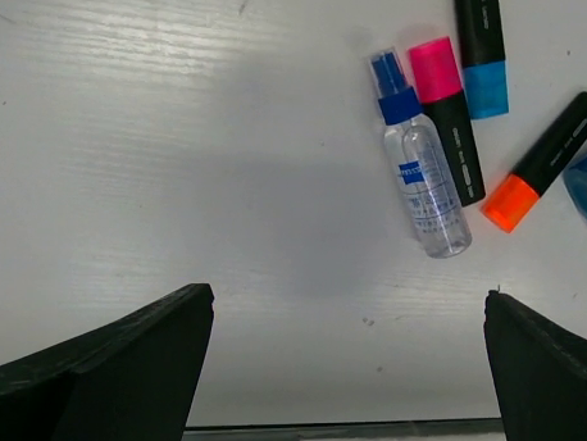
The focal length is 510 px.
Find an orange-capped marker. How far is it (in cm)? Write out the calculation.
Pixel: (560, 142)
Edges: (531, 149), (559, 172)
Span in the image = √((559 − 531)² + (172 − 149)²) = 36 px
Actual span ≈ 2.4 cm
Depth = focal length × actual span ÷ span in the image = 510 × 2.4 ÷ 36 = 34.0 cm
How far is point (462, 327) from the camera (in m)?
0.373
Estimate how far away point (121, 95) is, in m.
0.273
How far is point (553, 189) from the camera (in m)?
0.355
